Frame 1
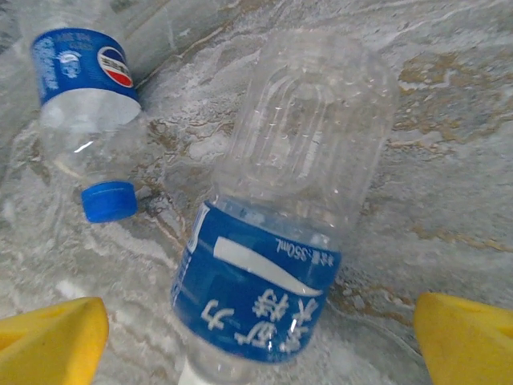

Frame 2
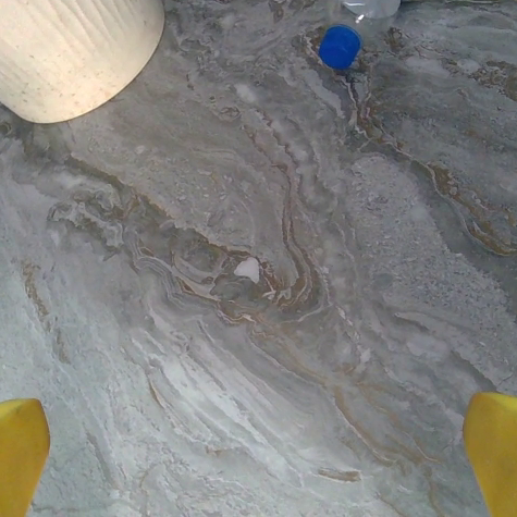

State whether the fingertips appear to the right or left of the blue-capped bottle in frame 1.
Right.
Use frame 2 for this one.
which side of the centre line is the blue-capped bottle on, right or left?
Right.
